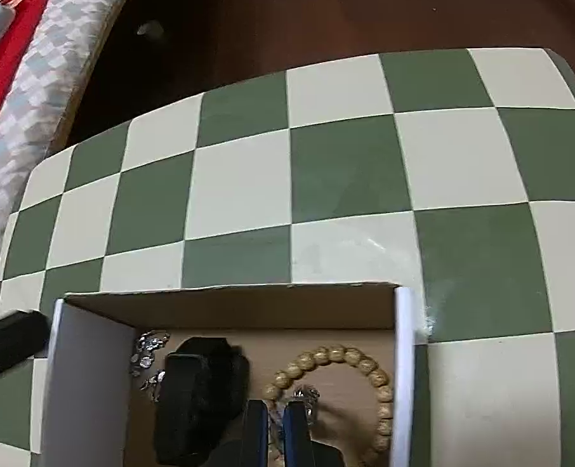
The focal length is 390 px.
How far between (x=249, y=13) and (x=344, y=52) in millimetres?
433

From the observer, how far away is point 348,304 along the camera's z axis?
0.171m

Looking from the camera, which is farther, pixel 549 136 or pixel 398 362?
pixel 549 136

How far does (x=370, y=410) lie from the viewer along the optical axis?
7.43 inches

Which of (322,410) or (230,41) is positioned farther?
(230,41)

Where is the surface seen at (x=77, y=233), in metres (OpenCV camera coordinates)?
(-0.185, -0.007, 0.312)

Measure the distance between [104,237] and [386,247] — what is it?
22.0 cm

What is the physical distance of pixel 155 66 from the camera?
118.3 centimetres

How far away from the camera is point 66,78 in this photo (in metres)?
0.529

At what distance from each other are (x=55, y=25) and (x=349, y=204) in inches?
27.23

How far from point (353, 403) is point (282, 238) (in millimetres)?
111

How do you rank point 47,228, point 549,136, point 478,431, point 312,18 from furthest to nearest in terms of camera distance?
point 312,18 > point 47,228 > point 549,136 > point 478,431

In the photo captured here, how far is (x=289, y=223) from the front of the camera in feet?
0.829

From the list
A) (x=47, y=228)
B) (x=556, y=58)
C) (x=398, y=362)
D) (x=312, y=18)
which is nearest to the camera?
(x=398, y=362)

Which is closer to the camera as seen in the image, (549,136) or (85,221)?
(549,136)

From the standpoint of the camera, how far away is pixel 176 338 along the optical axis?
23.8 centimetres

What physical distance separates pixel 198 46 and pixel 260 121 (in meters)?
1.050

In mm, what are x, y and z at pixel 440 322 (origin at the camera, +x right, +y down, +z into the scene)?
(85, 46, 201)

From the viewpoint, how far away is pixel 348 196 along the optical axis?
0.250 meters

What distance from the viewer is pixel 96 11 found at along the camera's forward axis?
621 millimetres

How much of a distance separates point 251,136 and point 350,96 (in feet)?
0.269

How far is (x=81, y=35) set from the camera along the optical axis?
22.76 inches

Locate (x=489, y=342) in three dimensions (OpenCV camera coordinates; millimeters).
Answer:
(112, 55, 188)
